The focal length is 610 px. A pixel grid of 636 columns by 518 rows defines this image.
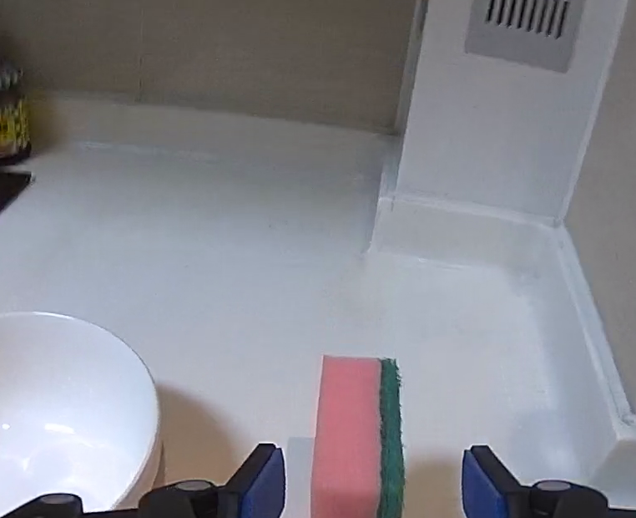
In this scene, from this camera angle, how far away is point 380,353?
0.409m

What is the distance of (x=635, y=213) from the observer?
336 mm

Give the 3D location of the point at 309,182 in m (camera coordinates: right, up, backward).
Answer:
(-0.009, 0.071, -0.593)

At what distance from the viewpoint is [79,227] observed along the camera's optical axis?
502 millimetres

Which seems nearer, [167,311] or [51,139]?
[167,311]

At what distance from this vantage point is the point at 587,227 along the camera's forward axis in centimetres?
41.3

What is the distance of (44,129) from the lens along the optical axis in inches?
24.51

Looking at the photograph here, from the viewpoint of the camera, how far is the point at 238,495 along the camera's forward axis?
104mm

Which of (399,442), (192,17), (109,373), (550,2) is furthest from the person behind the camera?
(192,17)

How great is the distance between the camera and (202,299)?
0.439 meters

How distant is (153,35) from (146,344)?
1.069 feet

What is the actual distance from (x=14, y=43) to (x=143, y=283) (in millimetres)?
343

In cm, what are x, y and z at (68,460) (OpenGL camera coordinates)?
(-13.0, -10.0, -29.8)

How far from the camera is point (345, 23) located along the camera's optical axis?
54.6 cm

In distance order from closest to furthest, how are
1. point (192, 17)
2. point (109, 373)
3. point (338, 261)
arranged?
point (109, 373)
point (338, 261)
point (192, 17)

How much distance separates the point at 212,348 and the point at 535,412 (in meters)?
0.207

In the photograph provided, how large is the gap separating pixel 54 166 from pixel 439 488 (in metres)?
0.472

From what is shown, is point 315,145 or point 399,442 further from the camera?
point 315,145

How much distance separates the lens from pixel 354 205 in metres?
0.568

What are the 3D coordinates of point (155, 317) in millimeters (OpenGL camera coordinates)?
(-109, -38, -418)

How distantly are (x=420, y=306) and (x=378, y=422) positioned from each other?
0.241 metres

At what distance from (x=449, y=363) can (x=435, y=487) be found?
0.344 feet

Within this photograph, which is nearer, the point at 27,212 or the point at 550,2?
the point at 550,2
